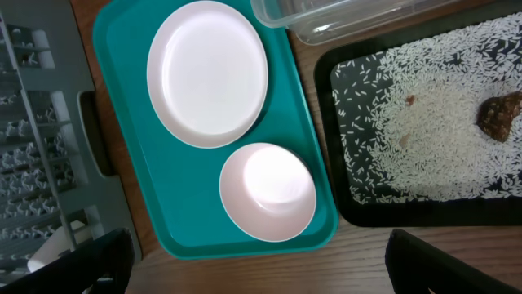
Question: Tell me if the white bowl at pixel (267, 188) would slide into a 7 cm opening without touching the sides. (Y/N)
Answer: N

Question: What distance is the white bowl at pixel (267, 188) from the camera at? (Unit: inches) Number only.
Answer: 14

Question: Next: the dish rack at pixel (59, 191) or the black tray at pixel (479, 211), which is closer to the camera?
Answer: black tray

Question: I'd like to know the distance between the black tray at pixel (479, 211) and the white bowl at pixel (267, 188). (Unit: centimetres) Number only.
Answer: 23

